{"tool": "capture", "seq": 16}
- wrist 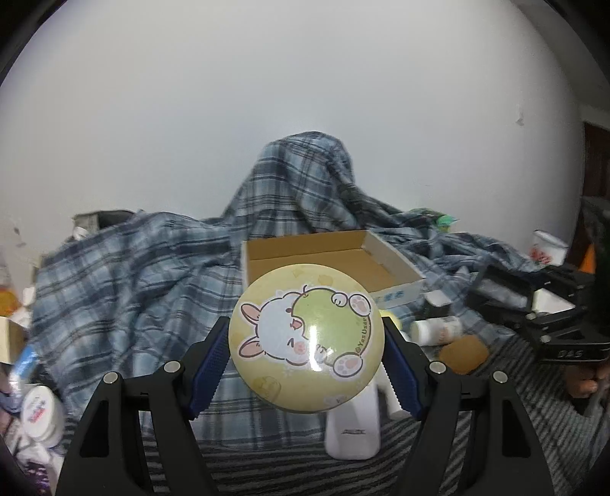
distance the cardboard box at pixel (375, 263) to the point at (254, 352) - 367mm
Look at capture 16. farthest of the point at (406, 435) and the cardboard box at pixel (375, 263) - The cardboard box at pixel (375, 263)
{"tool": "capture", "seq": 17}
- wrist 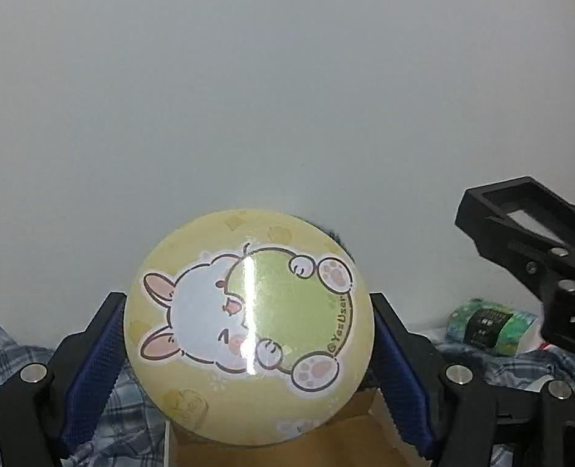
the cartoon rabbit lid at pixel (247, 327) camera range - 91mm
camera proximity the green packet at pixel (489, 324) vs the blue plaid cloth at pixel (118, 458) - The blue plaid cloth
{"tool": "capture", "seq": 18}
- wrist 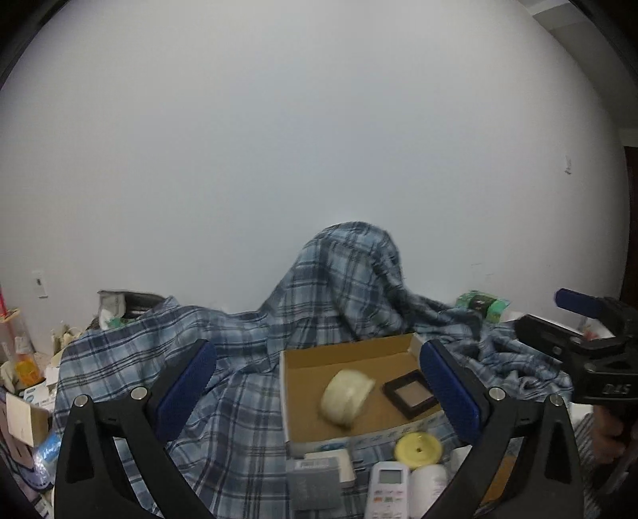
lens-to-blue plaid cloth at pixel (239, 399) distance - 295mm
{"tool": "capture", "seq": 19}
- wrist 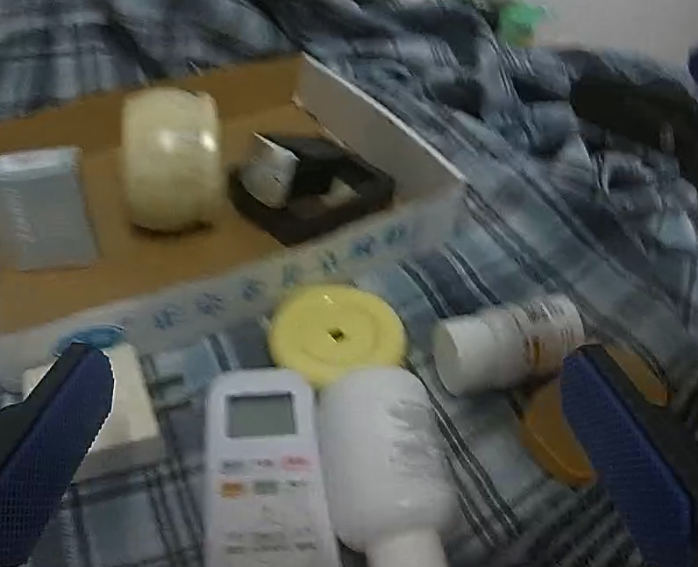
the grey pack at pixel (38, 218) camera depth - 227mm
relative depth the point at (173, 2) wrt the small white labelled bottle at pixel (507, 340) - 91mm
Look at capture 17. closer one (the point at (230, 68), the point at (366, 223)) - The point at (230, 68)
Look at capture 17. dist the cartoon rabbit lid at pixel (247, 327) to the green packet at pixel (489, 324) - 544mm
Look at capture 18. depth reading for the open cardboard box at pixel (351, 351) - 402mm
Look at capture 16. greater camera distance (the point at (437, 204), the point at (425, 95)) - The point at (437, 204)
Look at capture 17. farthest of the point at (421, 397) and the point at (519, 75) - The point at (519, 75)
